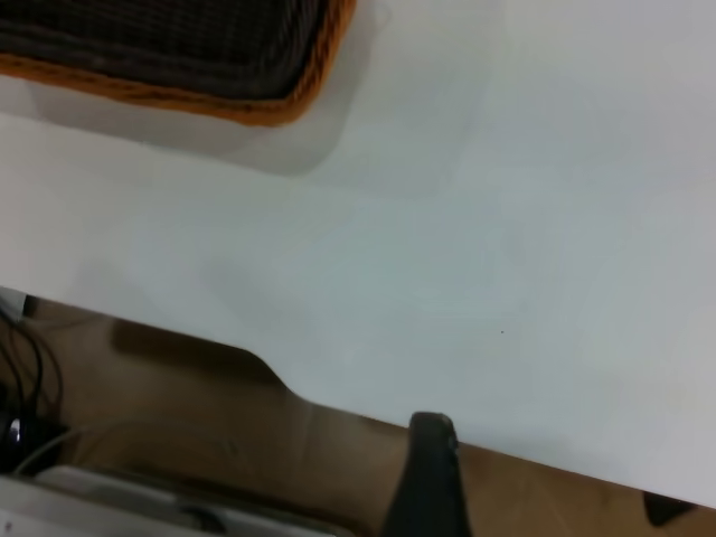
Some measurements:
The distance from the camera to pixel (292, 484) comes out to 1.27 m.
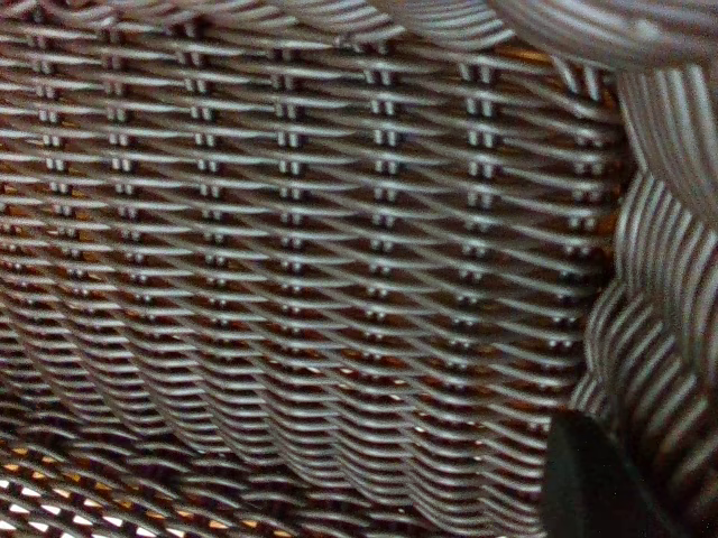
The distance from the camera to pixel (643, 435) comes out to 0.12 m.
